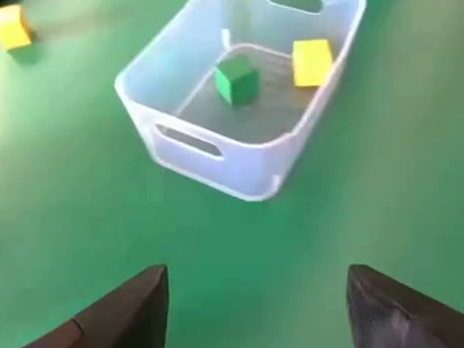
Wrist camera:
the green block seen at <236, 75> how wide
4.5 cm
